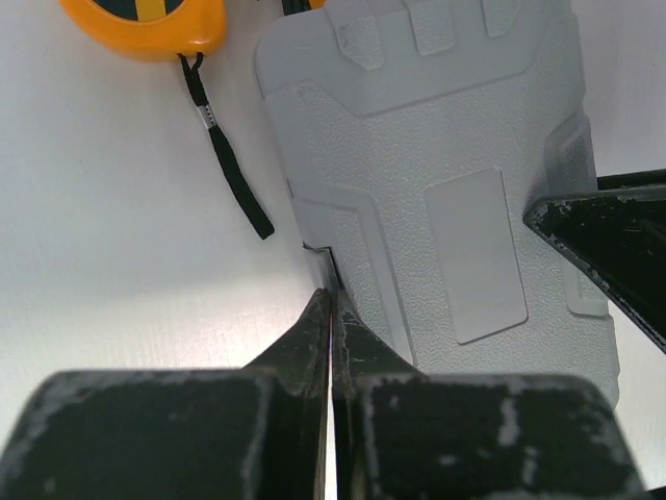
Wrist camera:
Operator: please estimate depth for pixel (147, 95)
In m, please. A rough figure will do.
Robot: 0.16
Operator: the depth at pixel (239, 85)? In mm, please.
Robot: 169
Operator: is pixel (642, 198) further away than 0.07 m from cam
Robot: yes
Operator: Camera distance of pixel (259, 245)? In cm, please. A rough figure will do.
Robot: 18
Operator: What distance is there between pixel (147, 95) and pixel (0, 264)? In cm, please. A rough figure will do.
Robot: 9
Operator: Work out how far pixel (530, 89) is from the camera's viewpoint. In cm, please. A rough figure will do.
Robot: 15
